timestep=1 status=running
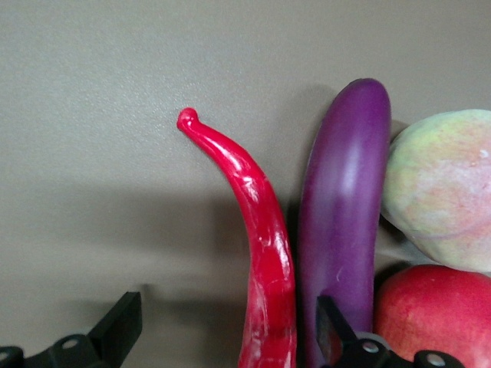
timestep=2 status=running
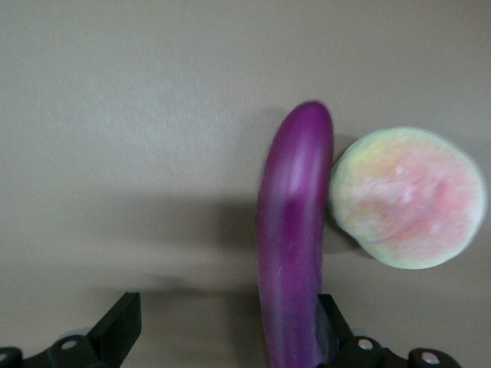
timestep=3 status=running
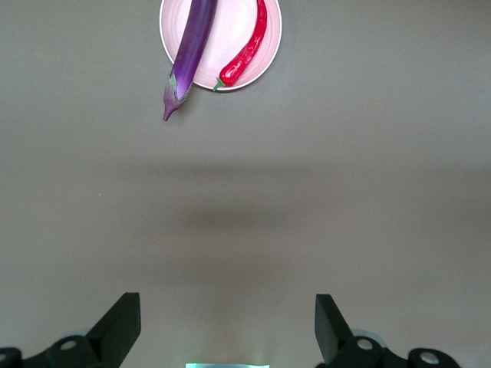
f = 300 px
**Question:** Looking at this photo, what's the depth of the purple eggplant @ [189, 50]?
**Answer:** Approximately 464 millimetres.

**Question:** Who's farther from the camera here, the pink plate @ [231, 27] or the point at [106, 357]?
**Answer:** The pink plate @ [231, 27].

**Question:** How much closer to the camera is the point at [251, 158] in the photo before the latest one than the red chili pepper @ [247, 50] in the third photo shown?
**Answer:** 293 millimetres.

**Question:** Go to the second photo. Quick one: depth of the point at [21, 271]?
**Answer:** Approximately 178 millimetres.

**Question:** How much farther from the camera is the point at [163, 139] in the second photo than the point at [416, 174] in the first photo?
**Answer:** 49 millimetres.

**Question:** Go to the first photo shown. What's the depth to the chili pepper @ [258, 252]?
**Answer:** Approximately 149 millimetres.

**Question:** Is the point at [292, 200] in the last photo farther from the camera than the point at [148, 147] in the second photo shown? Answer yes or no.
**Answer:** Yes.

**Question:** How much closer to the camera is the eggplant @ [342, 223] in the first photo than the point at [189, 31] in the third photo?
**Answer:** 322 millimetres.

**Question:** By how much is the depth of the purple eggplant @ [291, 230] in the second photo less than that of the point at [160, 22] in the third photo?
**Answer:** 306 millimetres.

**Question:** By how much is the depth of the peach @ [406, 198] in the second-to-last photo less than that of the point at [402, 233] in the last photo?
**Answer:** 468 millimetres.

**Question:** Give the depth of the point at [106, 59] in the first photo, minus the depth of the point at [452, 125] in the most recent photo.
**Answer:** -411 millimetres.

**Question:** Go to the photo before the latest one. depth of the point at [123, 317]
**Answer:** Approximately 130 millimetres.

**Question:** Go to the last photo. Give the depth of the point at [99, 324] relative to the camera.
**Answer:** Approximately 117 millimetres.

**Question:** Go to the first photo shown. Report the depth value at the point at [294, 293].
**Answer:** Approximately 154 millimetres.

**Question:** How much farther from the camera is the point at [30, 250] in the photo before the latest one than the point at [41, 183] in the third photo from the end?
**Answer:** 32 millimetres.

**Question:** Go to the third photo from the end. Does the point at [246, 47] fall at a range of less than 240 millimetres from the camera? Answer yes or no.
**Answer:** Yes.

